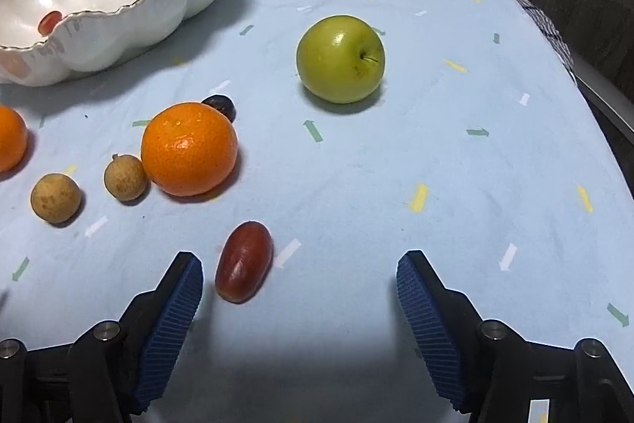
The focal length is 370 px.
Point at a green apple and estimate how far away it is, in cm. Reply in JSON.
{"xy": [341, 57], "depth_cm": 17.6}
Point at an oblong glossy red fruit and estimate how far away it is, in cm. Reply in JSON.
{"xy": [245, 256], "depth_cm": 13.3}
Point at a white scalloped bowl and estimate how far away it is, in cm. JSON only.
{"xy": [116, 14], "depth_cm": 18.3}
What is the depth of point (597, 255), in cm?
12.6
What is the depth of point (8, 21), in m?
0.269
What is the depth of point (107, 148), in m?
0.194
